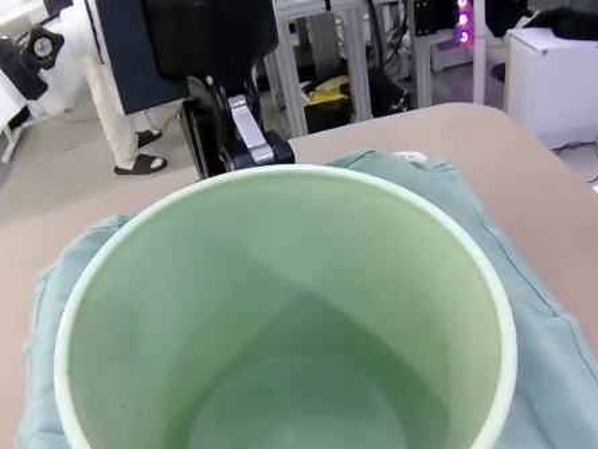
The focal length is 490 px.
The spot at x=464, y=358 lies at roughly 0.11 m from the camera.
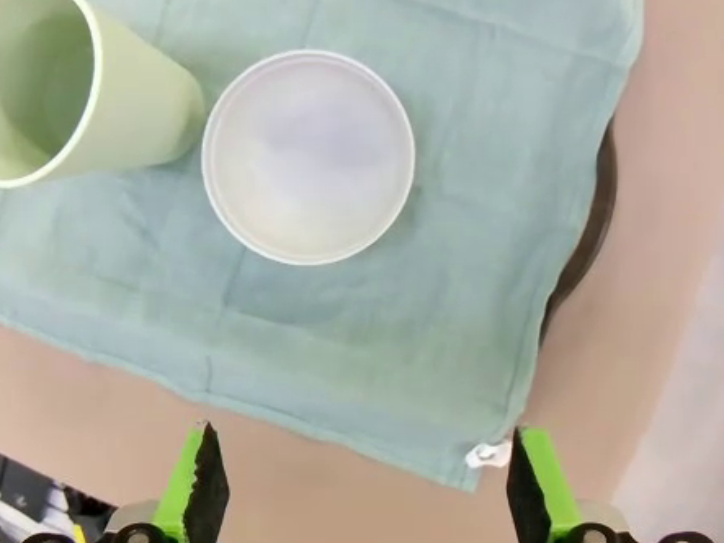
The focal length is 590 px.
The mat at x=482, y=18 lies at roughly 0.33 m from the camera.
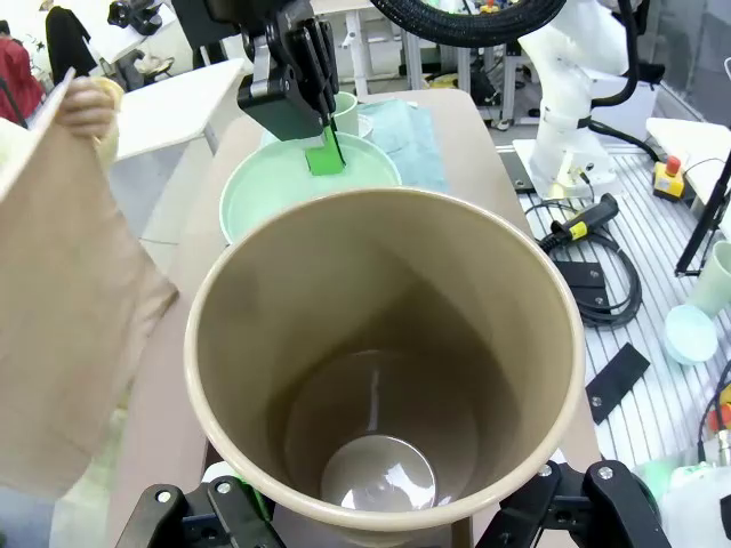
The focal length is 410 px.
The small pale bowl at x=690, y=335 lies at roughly 0.54 m from the camera.
